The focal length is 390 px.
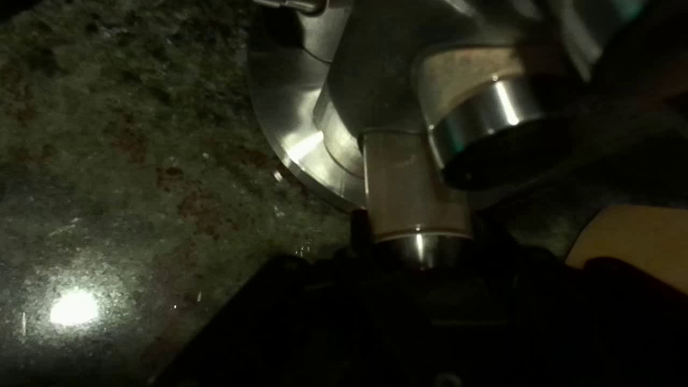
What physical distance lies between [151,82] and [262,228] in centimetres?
10.6

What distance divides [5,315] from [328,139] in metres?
0.17

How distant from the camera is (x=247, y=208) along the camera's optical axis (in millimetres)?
222

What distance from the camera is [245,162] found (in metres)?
0.23

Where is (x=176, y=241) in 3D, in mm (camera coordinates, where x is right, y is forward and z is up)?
(-90, 208, -25)

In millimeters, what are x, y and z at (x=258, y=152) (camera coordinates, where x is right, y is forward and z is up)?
(-52, 233, 25)

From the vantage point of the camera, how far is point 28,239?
7.55 inches

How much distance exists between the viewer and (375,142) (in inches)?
6.46

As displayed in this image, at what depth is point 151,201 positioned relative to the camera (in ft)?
0.69

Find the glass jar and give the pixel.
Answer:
(416, 185)

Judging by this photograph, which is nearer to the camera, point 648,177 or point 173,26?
point 173,26

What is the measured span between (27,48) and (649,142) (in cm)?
42.5

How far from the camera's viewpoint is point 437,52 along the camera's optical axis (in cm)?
11.3

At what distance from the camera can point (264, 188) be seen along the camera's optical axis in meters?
0.23

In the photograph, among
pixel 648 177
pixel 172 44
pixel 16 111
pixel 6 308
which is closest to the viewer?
pixel 6 308

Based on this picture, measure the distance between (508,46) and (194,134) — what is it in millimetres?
179

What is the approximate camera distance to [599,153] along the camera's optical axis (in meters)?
0.30

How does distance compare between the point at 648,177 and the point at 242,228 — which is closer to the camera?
the point at 242,228
